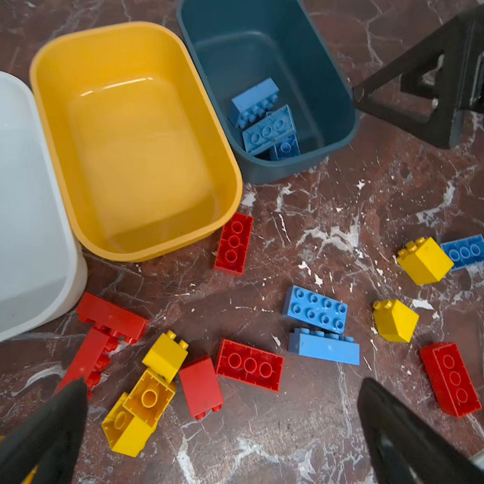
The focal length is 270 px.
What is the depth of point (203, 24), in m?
0.37
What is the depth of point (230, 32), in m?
0.39
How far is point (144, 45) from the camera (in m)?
0.32
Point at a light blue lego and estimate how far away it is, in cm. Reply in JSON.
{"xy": [252, 103], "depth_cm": 33.6}
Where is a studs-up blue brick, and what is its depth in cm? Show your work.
Location: (311, 308)
Edge pixels: (285, 299), (345, 319)
Apparent span = sqrt((345 - 285)^2 + (319 - 299)^2) = 63 px
True span: about 6.9 cm
Depth = focal length * true span / apparent span = 270 * 6.9 / 63 = 29.6 cm
